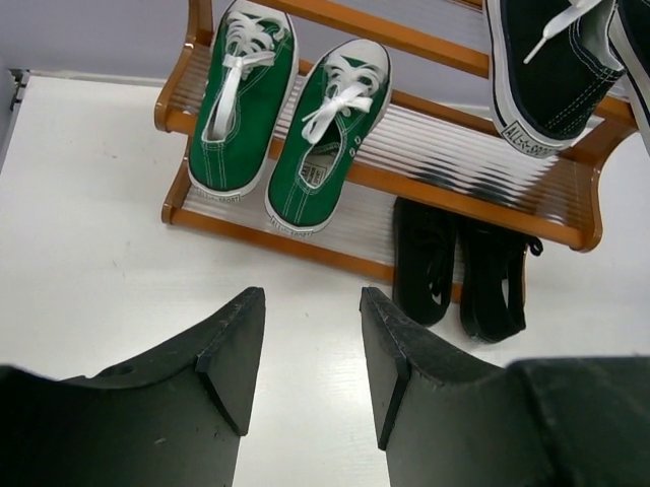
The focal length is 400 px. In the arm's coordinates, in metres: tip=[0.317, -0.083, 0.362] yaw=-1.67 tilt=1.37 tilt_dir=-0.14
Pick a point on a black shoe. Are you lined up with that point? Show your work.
Black shoe: pixel (423, 228)
Spot straight below the gripper: (263, 401)
Gap right in the image ≈ 0.179 m
Gap up in the image ≈ 0.195 m
Image right, in the arm's axes = (cos(yaw), sin(yaw)) = (cos(-1.67), sin(-1.67)) = (-0.099, -0.995)
Image up, in the arm's axes = (-sin(yaw), cos(yaw)) = (0.995, -0.099)
Move = gap right * image right + gap up * image up = 0.179 * (-0.099, -0.995) + 0.195 * (0.995, -0.099) = (0.176, -0.197) m
New position = tip + move = (0.317, -0.083) + (0.176, -0.197) = (0.493, -0.280) m
Length of the move = sqrt(0.176^2 + (-0.197)^2) = 0.264 m
Lined up (within 0.02 m)? 0.264 >= 0.02, so no
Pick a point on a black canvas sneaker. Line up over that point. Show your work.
Black canvas sneaker: pixel (549, 81)
Spot straight below the gripper: (263, 401)
Gap right in the image ≈ 0.152 m
Gap up in the image ≈ 0.156 m
Image right, in the arm's axes = (cos(yaw), sin(yaw)) = (cos(-1.67), sin(-1.67)) = (-0.099, -0.995)
Image up, in the arm's axes = (-sin(yaw), cos(yaw)) = (0.995, -0.099)
Move = gap right * image right + gap up * image up = 0.152 * (-0.099, -0.995) + 0.156 * (0.995, -0.099) = (0.140, -0.167) m
New position = tip + move = (0.317, -0.083) + (0.140, -0.167) = (0.457, -0.250) m
Length of the move = sqrt(0.140^2 + (-0.167)^2) = 0.218 m
Lined up already (within 0.02 m)? 0.218 >= 0.02, so no
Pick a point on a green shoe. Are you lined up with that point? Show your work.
Green shoe: pixel (242, 129)
Spot straight below the gripper: (263, 401)
Gap right in the image ≈ -0.044 m
Gap up in the image ≈ 0.202 m
Image right, in the arm's axes = (cos(yaw), sin(yaw)) = (cos(-1.67), sin(-1.67)) = (-0.099, -0.995)
Image up, in the arm's axes = (-sin(yaw), cos(yaw)) = (0.995, -0.099)
Move = gap right * image right + gap up * image up = -0.044 * (-0.099, -0.995) + 0.202 * (0.995, -0.099) = (0.205, 0.024) m
New position = tip + move = (0.317, -0.083) + (0.205, 0.024) = (0.522, -0.059) m
Length of the move = sqrt(0.205^2 + 0.024^2) = 0.206 m
Lined up (within 0.02 m)? 0.206 >= 0.02, so no
